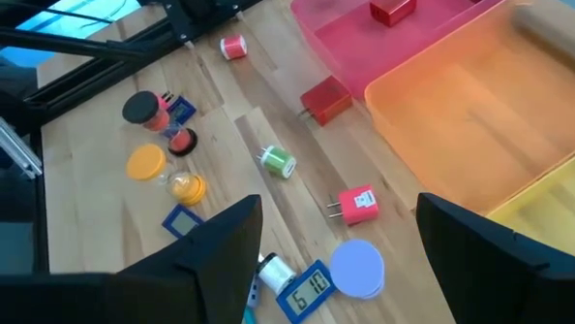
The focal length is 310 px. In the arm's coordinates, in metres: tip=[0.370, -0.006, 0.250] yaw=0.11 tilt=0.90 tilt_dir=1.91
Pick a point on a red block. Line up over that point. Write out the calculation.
Red block: pixel (393, 7)
Spot straight below the gripper: (386, 271)
Offset right in the picture ≈ 0.046 m
Offset up in the picture ≈ 0.379 m
Picture right, in the arm's axes = (cos(yaw), sin(yaw)) = (cos(0.11), sin(0.11)) = (0.994, 0.110)
Picture up, in the arm's axes = (-sin(yaw), cos(yaw)) = (-0.110, 0.994)
Move = offset right × picture right + offset up × picture up = 0.046 × (0.994, 0.110) + 0.379 × (-0.110, 0.994) = (0.004, 0.382) m
Goal = tip + move = (0.370, -0.006) + (0.004, 0.382) = (0.374, 0.376) m
Distance to move = √(0.004² + 0.382²) = 0.382 m
Lined up before moving (within 0.02 m)? 0.382 ≥ 0.02, so no
